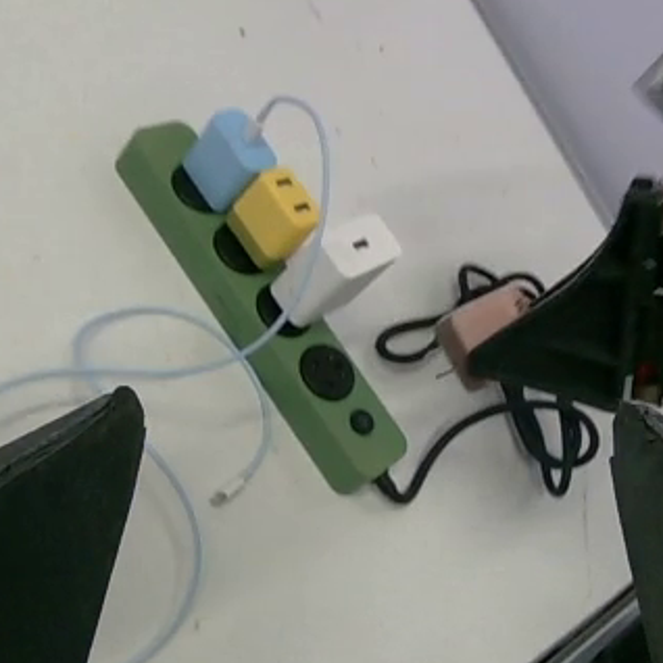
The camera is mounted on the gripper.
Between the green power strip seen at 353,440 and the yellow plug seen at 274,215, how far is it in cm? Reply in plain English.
Straight line: 13.5 centimetres.
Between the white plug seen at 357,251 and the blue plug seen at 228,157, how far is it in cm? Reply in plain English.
Straight line: 9.1 centimetres.
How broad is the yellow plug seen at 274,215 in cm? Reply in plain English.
Roughly 4.9 centimetres.
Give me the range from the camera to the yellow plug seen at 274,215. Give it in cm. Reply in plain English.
The camera is 45.7 centimetres from the yellow plug seen at 274,215.
